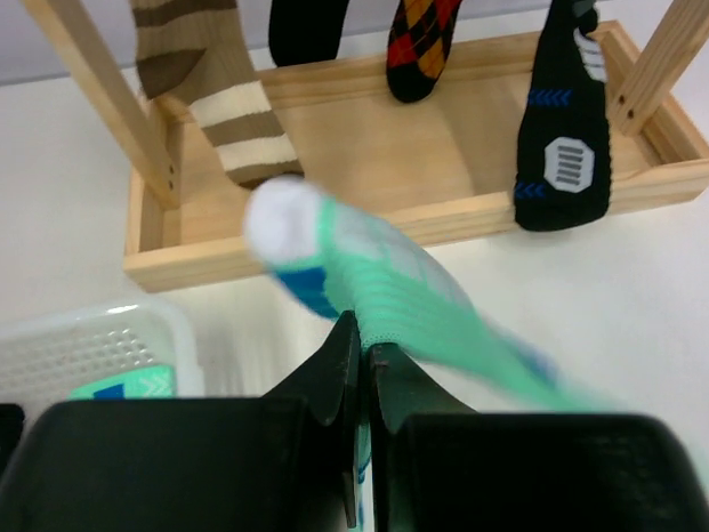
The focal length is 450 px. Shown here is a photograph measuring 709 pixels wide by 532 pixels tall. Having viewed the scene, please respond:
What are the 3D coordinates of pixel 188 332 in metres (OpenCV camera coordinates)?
(-0.113, 0.046, 0.305)

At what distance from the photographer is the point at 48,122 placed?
1.813 ft

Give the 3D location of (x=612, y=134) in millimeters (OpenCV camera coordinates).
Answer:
(296, -151, 502)

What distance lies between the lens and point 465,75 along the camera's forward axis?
1.794 ft

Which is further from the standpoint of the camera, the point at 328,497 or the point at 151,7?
the point at 151,7

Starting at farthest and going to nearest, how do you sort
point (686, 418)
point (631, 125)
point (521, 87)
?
point (521, 87) → point (631, 125) → point (686, 418)

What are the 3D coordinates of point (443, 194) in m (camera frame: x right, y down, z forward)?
(0.094, -0.076, 0.471)

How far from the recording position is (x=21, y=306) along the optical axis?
0.433m

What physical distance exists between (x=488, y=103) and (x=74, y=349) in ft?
1.619

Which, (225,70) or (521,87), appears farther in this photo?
(521,87)

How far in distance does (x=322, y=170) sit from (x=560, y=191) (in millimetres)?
243

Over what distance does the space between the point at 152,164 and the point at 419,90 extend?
1.007 feet

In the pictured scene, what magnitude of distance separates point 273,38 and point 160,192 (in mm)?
208

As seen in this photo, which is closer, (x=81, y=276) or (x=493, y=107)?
(x=81, y=276)

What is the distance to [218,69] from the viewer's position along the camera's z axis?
1.108ft

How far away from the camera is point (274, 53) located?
19.78 inches

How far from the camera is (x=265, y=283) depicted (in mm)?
434

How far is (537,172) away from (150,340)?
353mm

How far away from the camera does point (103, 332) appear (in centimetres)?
32.1

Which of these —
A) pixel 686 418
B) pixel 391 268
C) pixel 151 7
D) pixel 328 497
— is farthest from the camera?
pixel 686 418

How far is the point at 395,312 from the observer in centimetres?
14.4

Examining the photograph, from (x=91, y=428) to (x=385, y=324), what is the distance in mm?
102

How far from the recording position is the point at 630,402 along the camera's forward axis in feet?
1.200
